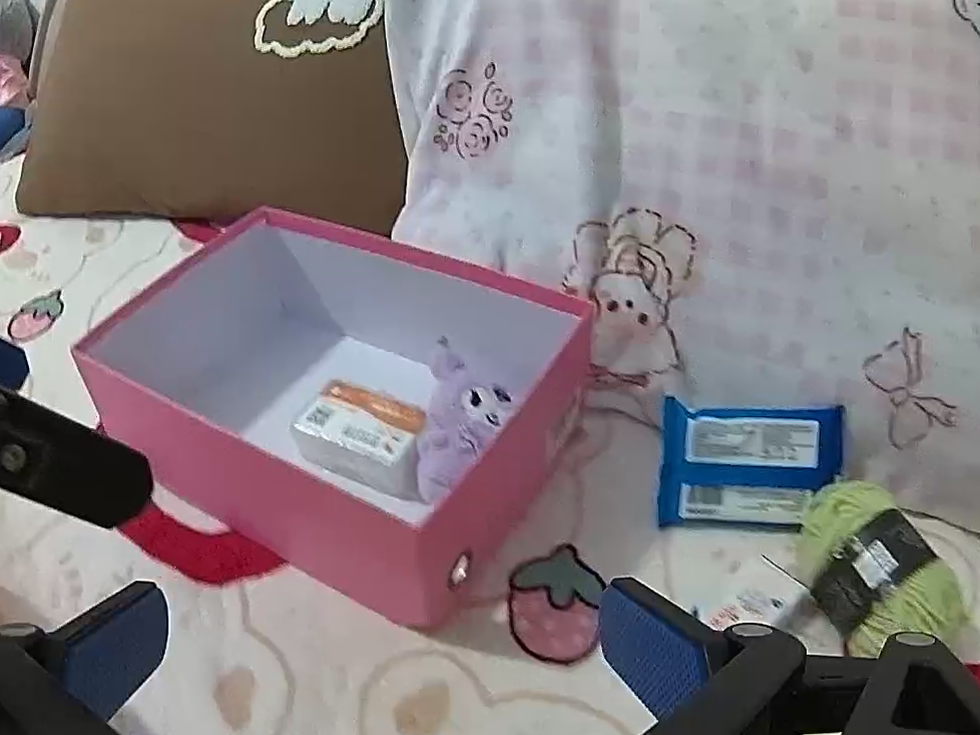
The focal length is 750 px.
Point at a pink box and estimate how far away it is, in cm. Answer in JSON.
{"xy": [204, 371], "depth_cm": 59.5}
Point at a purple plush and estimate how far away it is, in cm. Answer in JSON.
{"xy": [472, 407], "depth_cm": 48.5}
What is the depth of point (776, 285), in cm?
43.9
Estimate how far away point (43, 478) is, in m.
0.141
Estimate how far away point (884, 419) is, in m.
0.405
